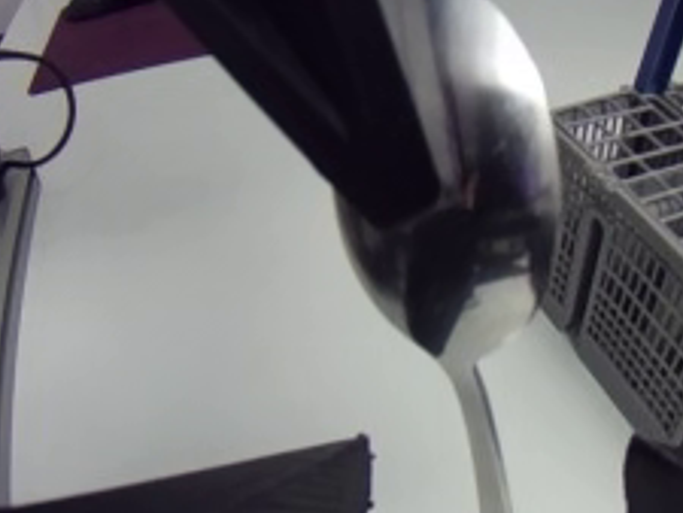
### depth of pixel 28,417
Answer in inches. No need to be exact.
around 14 inches

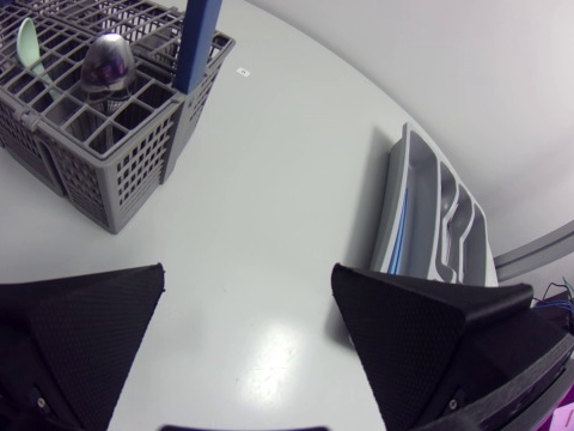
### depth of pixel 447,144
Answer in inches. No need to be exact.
around 24 inches

